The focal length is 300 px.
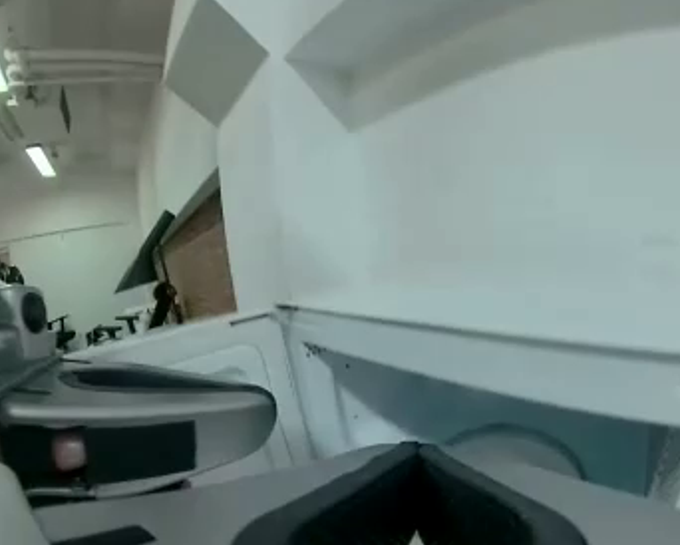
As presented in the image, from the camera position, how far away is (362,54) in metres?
0.578

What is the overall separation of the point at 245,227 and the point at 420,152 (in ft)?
1.476

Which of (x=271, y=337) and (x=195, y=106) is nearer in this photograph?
(x=271, y=337)

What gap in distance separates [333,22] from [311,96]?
6.61 inches

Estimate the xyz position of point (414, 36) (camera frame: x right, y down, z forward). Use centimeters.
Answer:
(11.5, -45.8, 49.2)

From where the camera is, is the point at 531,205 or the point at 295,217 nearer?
the point at 531,205

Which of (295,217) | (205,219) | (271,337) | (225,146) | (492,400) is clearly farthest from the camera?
(205,219)

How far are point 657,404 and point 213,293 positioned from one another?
1967 millimetres

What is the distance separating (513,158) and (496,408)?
371 millimetres

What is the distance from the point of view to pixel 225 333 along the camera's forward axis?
0.792 feet

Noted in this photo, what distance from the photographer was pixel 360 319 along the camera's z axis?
19.0cm

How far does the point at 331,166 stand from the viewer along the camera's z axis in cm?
64.7

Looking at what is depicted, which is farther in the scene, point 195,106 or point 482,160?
point 195,106

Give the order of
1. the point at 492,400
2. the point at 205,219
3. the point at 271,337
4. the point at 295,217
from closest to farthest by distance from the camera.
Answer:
the point at 271,337 < the point at 492,400 < the point at 295,217 < the point at 205,219

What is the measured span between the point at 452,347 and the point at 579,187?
350 millimetres

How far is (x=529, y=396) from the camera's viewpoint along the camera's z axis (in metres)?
0.106

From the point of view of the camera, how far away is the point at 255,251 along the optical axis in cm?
71.6

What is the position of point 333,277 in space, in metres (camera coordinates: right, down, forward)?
(-0.015, 0.010, 0.645)

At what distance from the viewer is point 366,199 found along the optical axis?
65.6 cm

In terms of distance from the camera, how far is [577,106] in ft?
0.963

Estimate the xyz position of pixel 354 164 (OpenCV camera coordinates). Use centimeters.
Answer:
(2.7, -24.4, 67.0)

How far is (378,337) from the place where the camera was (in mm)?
179

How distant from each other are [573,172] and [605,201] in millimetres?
61
